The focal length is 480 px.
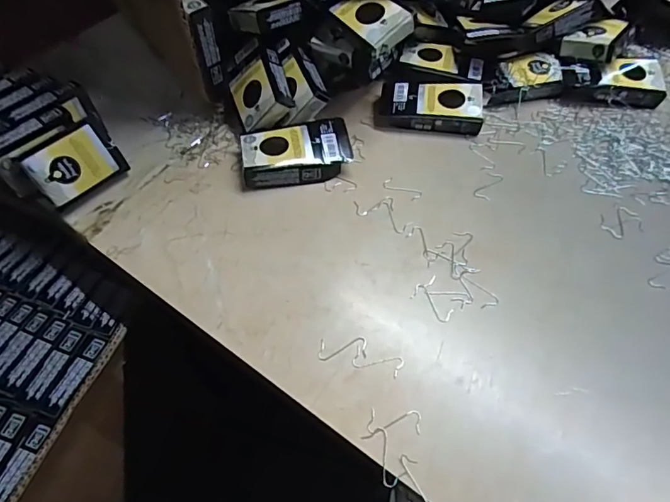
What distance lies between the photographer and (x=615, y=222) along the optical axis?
412 millimetres

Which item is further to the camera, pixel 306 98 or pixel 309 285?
pixel 306 98

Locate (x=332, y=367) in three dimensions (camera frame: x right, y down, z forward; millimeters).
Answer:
(-2, 83, 344)

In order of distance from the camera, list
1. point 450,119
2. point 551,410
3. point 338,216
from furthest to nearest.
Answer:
1. point 450,119
2. point 338,216
3. point 551,410

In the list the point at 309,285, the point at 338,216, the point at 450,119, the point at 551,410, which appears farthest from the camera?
the point at 450,119

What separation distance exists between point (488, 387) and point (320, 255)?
0.16m

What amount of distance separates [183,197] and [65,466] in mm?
242

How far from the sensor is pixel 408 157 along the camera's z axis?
0.46m

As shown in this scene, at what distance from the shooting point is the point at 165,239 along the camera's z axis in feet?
1.34

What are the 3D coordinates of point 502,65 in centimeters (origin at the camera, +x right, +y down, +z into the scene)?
(17.4, -19.3, 50.1)

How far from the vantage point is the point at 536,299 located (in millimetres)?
368

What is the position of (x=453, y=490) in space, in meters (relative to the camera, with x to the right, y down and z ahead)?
(0.073, 0.148, 0.298)

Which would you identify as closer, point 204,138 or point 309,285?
point 309,285

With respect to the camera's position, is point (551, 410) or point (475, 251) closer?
point (551, 410)

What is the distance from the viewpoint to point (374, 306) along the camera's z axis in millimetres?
371

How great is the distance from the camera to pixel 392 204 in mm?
427

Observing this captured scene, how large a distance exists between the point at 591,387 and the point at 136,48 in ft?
1.88

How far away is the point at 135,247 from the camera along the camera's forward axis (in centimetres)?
40.3

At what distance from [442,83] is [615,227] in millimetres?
210

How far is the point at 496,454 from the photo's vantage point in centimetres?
30.9

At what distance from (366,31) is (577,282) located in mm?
274

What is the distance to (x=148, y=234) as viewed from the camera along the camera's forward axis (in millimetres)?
412

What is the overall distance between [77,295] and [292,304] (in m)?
0.21
